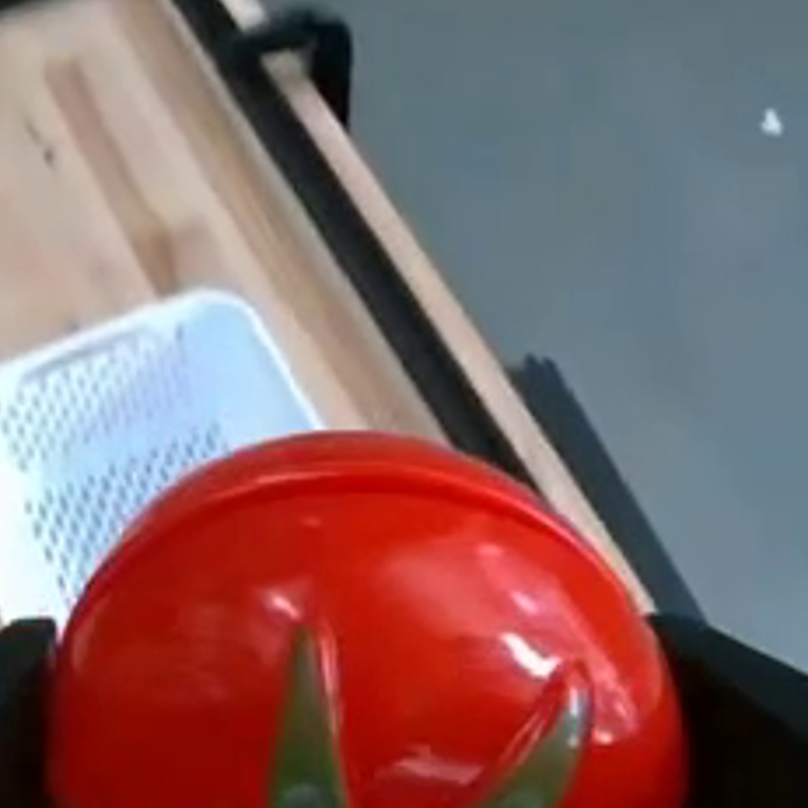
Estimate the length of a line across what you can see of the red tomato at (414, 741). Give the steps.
Physical size ≈ 5.0 cm
Edge pixels: (47, 741), (680, 741)
Size in the image = 680 − 47 = 633 px
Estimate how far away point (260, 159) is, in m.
0.639
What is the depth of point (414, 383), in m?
0.576
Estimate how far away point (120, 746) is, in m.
0.087
